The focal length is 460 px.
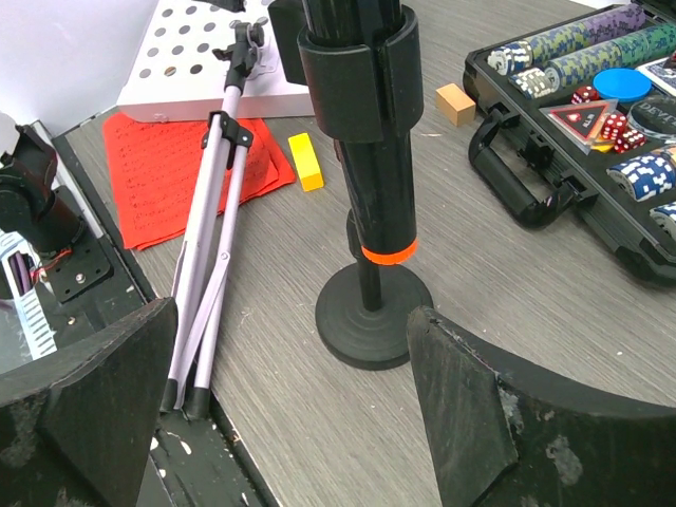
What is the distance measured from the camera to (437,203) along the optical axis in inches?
19.86

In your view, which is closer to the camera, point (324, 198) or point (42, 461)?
point (42, 461)

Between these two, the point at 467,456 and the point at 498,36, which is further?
the point at 498,36

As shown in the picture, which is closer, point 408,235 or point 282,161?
point 408,235

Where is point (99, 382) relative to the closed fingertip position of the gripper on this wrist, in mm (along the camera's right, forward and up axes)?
(-32, -62, -9)

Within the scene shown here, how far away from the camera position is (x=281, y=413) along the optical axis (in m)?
0.395

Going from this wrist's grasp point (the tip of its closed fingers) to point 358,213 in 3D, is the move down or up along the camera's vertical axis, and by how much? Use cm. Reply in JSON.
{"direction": "up", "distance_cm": 3.8}

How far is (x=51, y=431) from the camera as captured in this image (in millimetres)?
69

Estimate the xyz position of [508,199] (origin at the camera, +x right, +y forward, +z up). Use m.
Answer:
(0.170, 0.475, 0.055)

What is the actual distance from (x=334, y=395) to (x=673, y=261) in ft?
0.939

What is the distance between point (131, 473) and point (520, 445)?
0.087 m

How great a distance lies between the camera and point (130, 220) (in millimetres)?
552

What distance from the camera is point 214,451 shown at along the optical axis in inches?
15.07

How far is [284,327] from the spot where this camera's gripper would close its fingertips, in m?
0.302

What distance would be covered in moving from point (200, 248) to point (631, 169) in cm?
39.4

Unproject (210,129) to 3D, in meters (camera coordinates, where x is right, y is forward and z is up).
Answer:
(-0.141, 0.495, 0.137)

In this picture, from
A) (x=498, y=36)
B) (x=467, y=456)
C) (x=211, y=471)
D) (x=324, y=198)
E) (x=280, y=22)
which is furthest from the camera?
(x=498, y=36)

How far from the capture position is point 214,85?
623 millimetres

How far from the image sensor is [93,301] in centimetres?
49.2

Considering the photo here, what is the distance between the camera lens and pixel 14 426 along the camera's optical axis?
60mm

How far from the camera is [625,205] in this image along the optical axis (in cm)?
40.1

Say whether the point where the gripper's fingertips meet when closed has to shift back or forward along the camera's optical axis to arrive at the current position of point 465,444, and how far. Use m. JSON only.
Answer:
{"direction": "back", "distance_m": 0.050}

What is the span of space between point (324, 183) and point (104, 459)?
475 mm

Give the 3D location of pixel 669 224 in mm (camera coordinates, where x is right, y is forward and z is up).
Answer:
(259, 379, 23)

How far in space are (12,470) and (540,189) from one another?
0.511 metres

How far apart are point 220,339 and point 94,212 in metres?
0.281

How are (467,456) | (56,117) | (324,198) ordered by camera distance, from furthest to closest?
(56,117) > (324,198) > (467,456)
